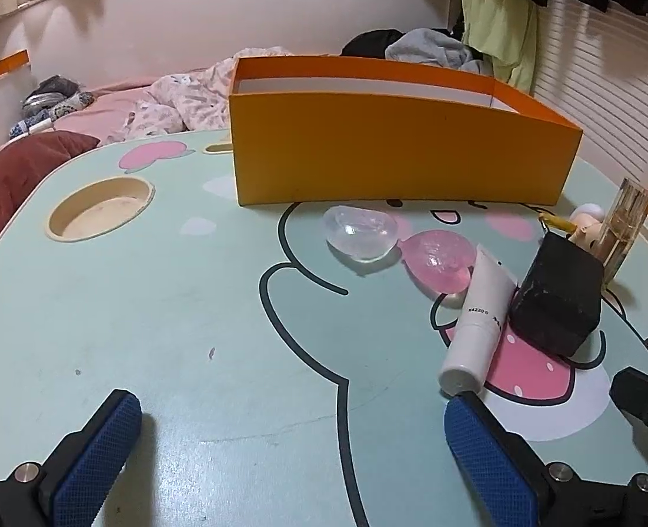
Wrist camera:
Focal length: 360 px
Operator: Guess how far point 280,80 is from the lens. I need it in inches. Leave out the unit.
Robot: 10.7
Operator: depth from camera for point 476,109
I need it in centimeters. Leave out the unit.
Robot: 18.3
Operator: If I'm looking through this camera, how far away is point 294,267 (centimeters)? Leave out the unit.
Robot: 16.8
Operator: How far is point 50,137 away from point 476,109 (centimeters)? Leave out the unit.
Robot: 94.9
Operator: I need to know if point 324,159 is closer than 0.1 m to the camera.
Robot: nope
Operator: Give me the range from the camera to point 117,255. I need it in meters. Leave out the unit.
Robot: 0.169
